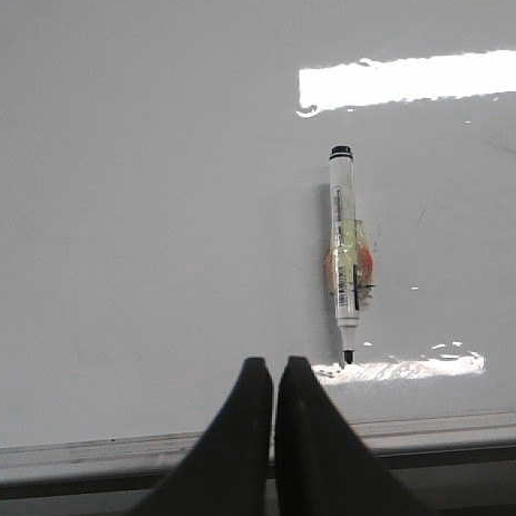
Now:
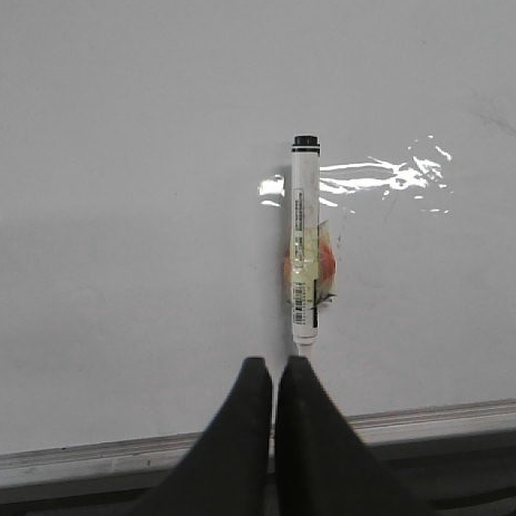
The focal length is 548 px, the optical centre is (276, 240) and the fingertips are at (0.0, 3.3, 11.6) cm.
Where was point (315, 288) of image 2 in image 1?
[355, 273]
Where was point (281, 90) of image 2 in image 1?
[318, 127]
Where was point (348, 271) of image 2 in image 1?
[385, 273]
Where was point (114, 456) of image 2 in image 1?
[161, 449]
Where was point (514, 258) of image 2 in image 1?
out of view
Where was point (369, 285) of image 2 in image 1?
[407, 285]
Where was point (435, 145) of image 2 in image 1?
[456, 167]
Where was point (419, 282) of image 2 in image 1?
[455, 282]
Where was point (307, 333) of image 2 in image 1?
[349, 314]
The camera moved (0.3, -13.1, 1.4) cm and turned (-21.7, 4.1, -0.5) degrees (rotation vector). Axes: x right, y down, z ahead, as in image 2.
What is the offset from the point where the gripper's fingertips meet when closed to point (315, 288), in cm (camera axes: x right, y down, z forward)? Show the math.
Match in image 1: (355, 273)
Lens distortion: small
Corrected for the turn = (355, 273) rotated by (21.7, -4.1, 0.5) degrees = (318, 60)
Parallax in y = 60 - 288 = -228 px
Pixels from centre = 60 - 240 = -180 px
Depth = (focal length * move down - pixels from centre * move ahead) / parallax = (548 * (-13.1) - (-180) * 1.4) / (-228) = (-7178.8 - (-252)) / (-228) = -6926.8 / (-228) = 30.4 cm
Right of the camera = (x - centre x) * depth / focal length = (315 - 276) * 30.4 / 548 = 2.2 cm
Down from the camera = (y - centre y) * depth / focal length = (288 - 240) * 30.4 / 548 = 2.7 cm
Offset = (right, down, depth) - fingertips = (2.2, 2.7, 30.4) - (0.0, 3.3, 11.6) = (2.2, -0.6, 18.8) cm
Would closing now pinch that exact spot? no
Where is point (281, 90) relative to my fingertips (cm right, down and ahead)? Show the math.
Match in image 1: (318, 127)
Lens distortion: small
Corrected for the turn = (318, 127) rotated by (21.7, -4.1, 0.5) degrees = (284, -120)
Parallax in y = -120 - 90 = -210 px
Pixels from centre = -120 - 240 = -360 px
Depth = (focal length * move down - pixels from centre * move ahead) / parallax = (548 * (-13.1) - (-360) * 1.4) / (-210) = (-7178.8 - (-504)) / (-210) = -6674.8 / (-210) = 31.8 cm
Right of the camera = (x - centre x) * depth / focal length = (281 - 276) * 31.8 / 548 = 0.3 cm
Down from the camera = (y - centre y) * depth / focal length = (90 - 240) * 31.8 / 548 = -8.7 cm
Offset = (right, down, depth) - fingertips = (0.3, -8.7, 31.8) - (0.0, 3.3, 11.6) = (0.3, -12.0, 20.2) cm
Would closing now pinch that exact spot? no
